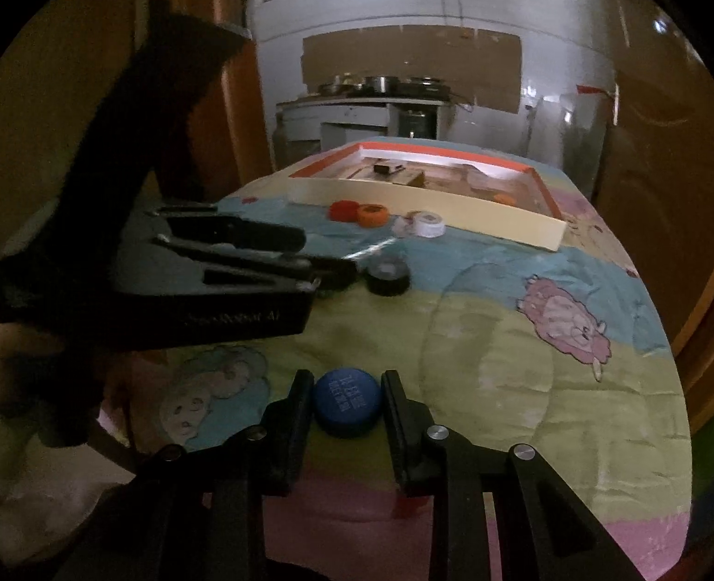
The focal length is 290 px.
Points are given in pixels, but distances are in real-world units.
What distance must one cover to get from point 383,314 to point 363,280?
0.113 ft

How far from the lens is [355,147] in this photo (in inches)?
17.58

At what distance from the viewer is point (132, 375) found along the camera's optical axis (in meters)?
0.140

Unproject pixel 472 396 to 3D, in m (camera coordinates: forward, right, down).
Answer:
(0.125, 0.057, 0.051)

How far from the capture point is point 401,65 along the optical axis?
1.685 m

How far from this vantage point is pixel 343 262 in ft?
0.514

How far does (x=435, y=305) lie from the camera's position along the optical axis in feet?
0.580

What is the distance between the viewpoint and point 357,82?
189.3 cm

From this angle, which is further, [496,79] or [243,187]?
[496,79]

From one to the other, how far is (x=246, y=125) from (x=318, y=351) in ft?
1.263

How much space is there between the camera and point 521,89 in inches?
56.40

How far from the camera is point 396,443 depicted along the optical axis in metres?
0.077

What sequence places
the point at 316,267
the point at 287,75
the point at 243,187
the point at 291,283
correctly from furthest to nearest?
the point at 287,75
the point at 243,187
the point at 316,267
the point at 291,283

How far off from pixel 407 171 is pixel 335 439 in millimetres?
375

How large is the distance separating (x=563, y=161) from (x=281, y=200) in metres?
1.512

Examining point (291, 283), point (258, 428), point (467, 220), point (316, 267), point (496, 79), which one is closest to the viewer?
point (258, 428)

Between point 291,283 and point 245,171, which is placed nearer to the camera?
point 291,283

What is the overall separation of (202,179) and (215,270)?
0.338m

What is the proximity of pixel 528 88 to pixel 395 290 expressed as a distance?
227.2 cm

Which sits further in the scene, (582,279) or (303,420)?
(582,279)

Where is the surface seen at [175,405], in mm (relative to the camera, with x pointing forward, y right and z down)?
(125, -100, 62)

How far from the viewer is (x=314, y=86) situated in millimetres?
2043

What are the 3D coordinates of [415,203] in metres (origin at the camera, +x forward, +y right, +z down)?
(0.263, 0.056, -0.083)
